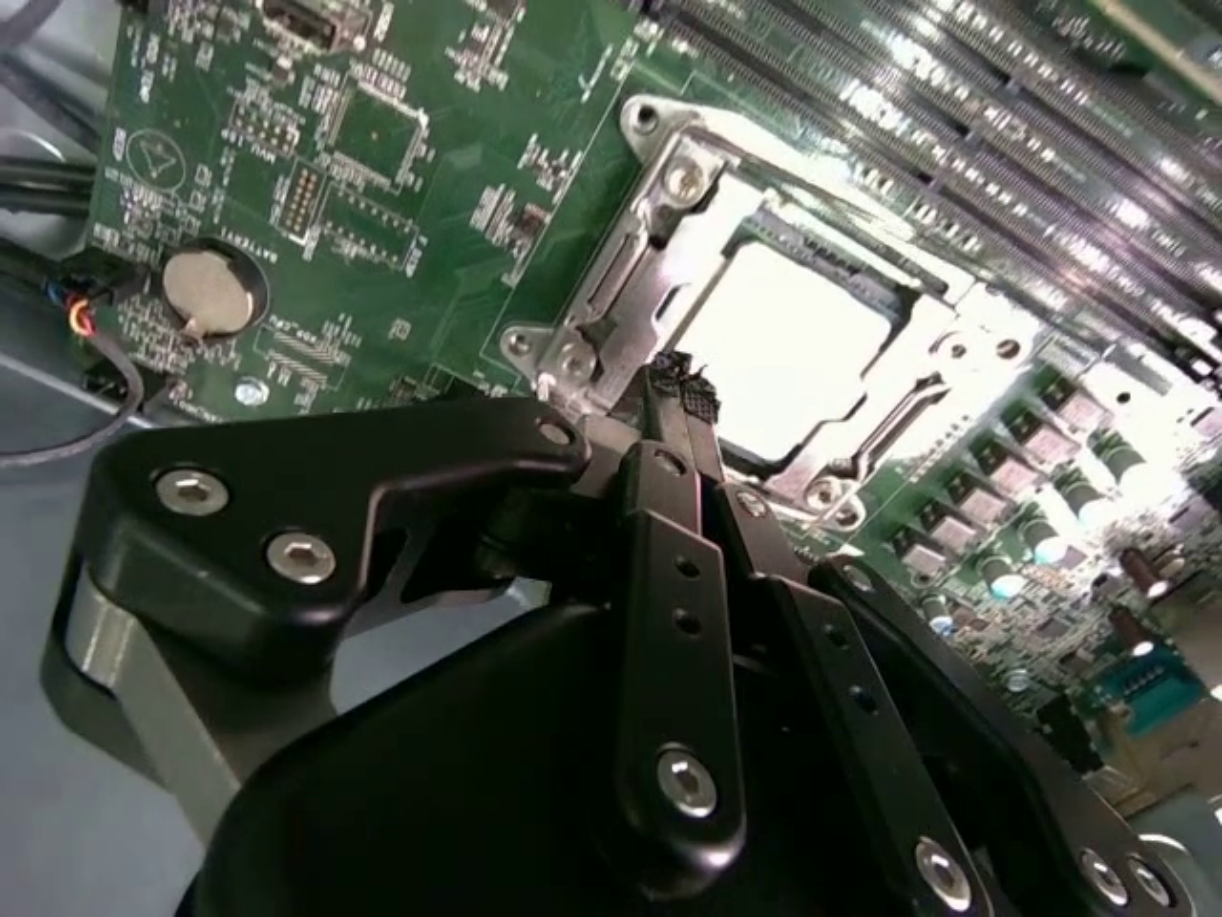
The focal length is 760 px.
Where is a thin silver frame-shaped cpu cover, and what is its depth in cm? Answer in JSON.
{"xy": [673, 182], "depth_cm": 14.7}
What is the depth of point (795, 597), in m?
0.098
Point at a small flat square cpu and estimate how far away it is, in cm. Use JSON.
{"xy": [787, 348], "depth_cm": 16.3}
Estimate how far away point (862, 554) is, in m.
0.203
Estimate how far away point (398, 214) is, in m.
0.160
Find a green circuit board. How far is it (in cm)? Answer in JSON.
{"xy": [251, 115], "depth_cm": 15.1}
